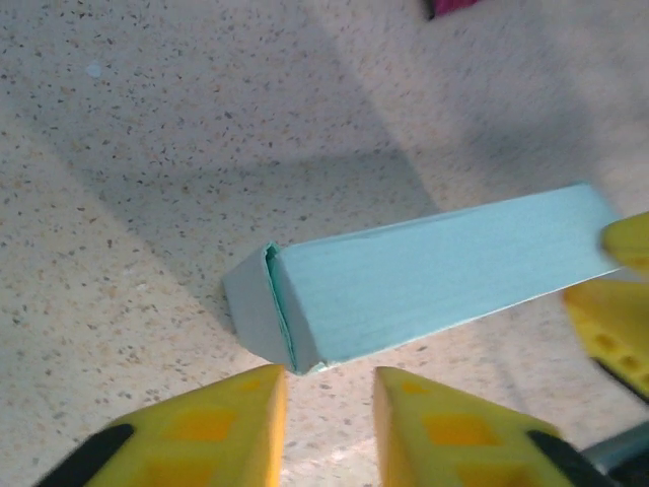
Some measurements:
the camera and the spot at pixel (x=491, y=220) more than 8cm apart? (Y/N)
Y
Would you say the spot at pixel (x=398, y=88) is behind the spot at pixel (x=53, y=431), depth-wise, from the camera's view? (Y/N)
Y
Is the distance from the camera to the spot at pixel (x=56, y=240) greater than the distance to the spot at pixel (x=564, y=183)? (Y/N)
N
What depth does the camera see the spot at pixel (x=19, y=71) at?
19.8cm
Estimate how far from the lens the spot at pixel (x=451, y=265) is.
13.1cm
